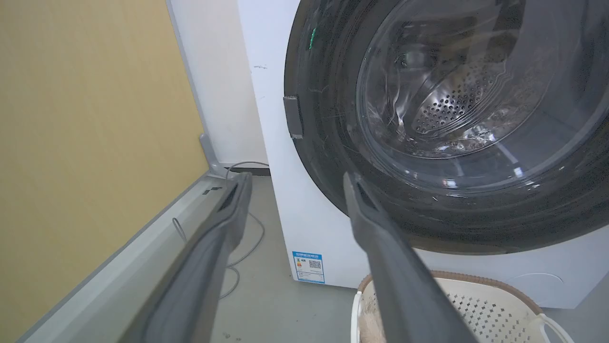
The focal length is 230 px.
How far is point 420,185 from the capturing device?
15.13 inches

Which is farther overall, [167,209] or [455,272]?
[167,209]

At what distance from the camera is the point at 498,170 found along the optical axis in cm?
35.3

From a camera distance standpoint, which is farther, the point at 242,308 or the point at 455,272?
the point at 242,308

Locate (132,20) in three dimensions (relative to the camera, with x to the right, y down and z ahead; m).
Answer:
(-0.504, -0.434, 0.674)

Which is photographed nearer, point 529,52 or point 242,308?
point 529,52

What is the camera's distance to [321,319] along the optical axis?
535mm

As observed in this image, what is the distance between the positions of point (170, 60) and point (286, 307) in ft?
2.893

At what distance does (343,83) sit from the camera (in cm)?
32.5

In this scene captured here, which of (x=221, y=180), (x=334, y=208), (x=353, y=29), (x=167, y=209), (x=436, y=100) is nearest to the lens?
(x=353, y=29)

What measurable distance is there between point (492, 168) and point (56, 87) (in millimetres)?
916

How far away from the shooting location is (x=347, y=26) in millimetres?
278

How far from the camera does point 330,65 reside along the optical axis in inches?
11.92

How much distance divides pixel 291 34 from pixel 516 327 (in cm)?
59.3

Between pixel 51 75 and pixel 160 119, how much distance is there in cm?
31.8

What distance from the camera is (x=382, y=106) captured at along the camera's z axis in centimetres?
36.2

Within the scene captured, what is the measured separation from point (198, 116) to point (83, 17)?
0.477m

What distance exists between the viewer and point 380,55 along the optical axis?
31.9 cm

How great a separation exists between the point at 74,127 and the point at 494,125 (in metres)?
0.900

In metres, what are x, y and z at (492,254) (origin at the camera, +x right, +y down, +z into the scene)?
(0.307, 0.143, 0.362)

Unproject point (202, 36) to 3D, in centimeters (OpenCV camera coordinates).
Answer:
(-36.1, -47.0, 83.7)

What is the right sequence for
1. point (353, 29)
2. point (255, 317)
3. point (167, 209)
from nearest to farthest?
point (353, 29) → point (255, 317) → point (167, 209)

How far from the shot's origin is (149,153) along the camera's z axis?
0.787m
